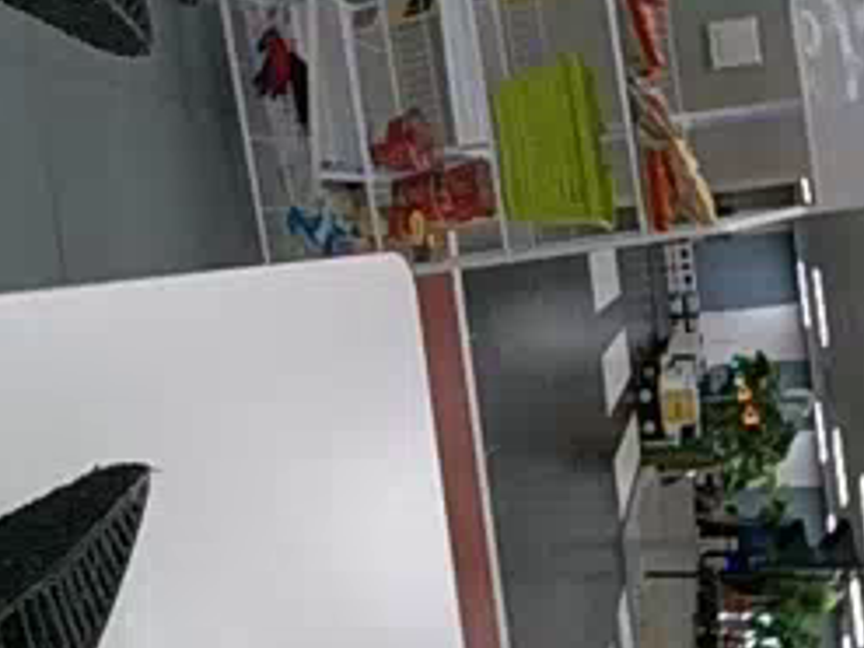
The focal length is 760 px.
what depth is the green basket at
(Unit: centimeters) No need to be exact. Use a full sentence. -> The camera depth at the green basket is 152 cm.
From the image, estimate how long the green basket really is. (Unit: centimeters) No need to be exact. Use a full sentence. -> The actual length of the green basket is close to 32 cm.
Would the green basket make it through a 10 cm-wide passage? -> No.
